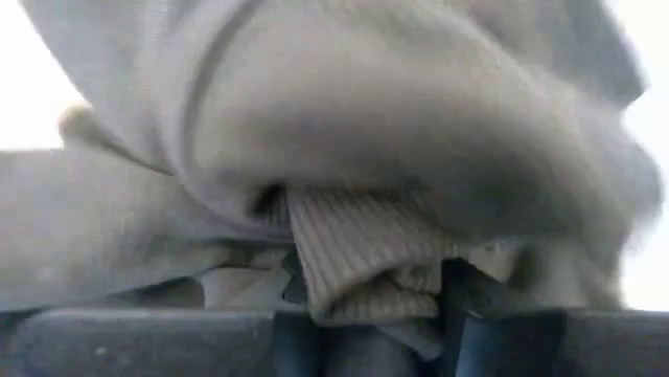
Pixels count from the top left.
sensor-to-spot at pixel (462,357) distance: 6 centimetres.
range to the spot at pixel (443,266): 8 centimetres.
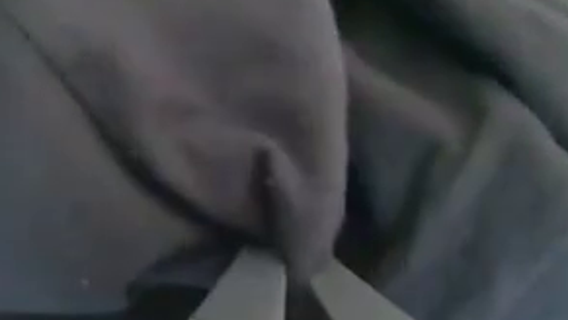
sensor-to-spot at pixel (153,176) distance: 10 centimetres.
range to the spot at pixel (268,14): 11 centimetres.
